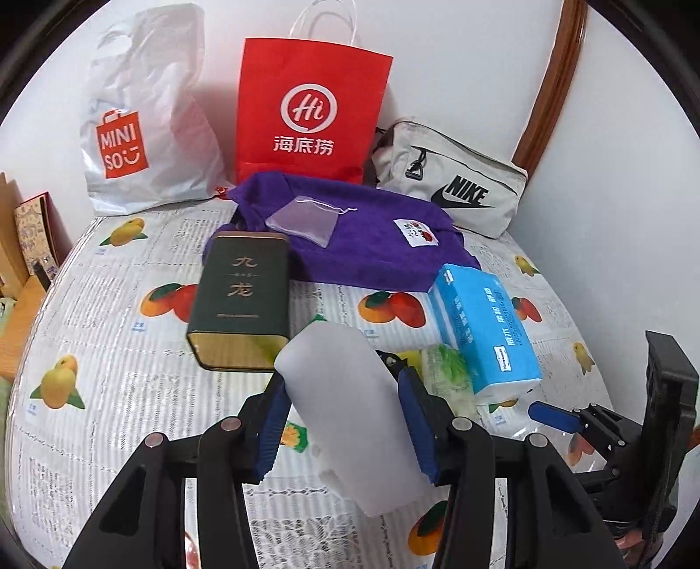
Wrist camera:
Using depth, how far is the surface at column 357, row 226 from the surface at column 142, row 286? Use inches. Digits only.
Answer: 12.3
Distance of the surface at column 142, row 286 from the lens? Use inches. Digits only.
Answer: 9.7
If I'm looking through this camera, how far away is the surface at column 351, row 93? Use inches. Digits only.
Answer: 12.5
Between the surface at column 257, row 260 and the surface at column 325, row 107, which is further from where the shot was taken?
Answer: surface at column 325, row 107
